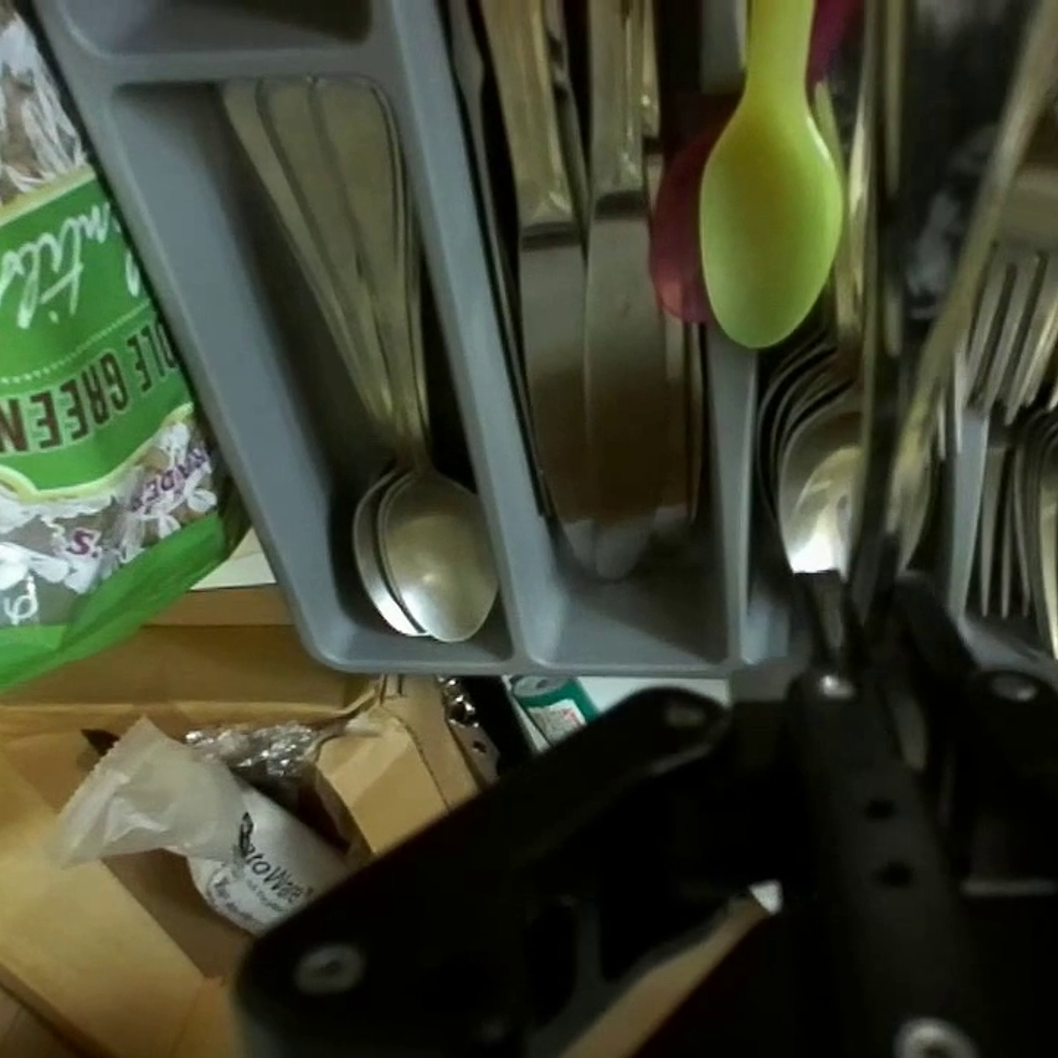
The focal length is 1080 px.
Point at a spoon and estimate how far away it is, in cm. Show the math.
Pixel: (773, 181)
Edges: (704, 174), (838, 174)
Apparent span = 838 - 704 = 134 px
Real span ≈ 2.9 cm
Distance from the camera = focal length × real span / apparent span = 1080 × 2.9 / 134 = 23.4 cm
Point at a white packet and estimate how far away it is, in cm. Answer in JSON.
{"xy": [159, 798], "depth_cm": 35.5}
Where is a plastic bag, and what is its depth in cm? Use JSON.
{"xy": [41, 519], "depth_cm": 24.3}
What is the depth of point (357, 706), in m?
0.36
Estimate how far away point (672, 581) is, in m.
0.34
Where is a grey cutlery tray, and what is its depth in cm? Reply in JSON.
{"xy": [688, 619], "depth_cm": 33.4}
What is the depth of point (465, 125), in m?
0.24
